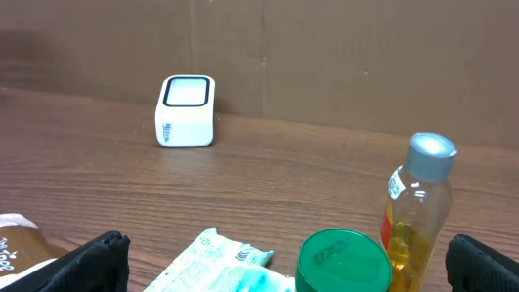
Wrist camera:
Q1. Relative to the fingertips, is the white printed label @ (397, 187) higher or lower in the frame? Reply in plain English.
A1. In the frame, the white printed label @ (397, 187) appears higher than the fingertips.

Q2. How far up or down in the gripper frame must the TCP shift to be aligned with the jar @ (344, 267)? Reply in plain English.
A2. You need 9.6 cm down.

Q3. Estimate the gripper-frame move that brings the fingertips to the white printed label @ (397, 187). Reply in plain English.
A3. It's 7.3 cm right, 5.9 cm down and 12.1 cm forward in the gripper's frame.

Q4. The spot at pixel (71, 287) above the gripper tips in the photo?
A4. No.

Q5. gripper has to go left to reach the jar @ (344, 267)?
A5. no

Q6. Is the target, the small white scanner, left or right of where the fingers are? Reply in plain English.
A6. Looks like left.

